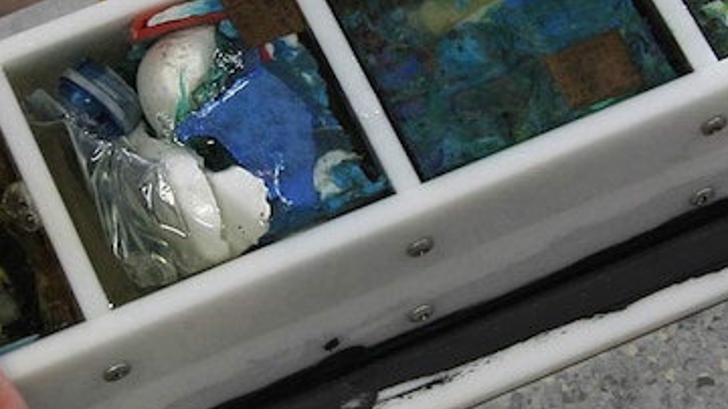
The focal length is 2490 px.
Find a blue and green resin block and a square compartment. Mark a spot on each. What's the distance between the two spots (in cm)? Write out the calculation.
Blue and green resin block: pixel (492, 23), depth: about 106.3 cm
Square compartment: pixel (197, 134), depth: about 105.1 cm
Offset across the image: about 13.5 cm
Depth offset = 106.3 - 105.1 = 1.2 cm
Straight-line distance = sqrt(offset across the image^2 + depth offset^2) = sqrt(13.5^2 + 1.2^2) = 13.6 cm
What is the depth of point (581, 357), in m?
1.088
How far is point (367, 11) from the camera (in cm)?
106.6
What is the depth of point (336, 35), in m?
1.050
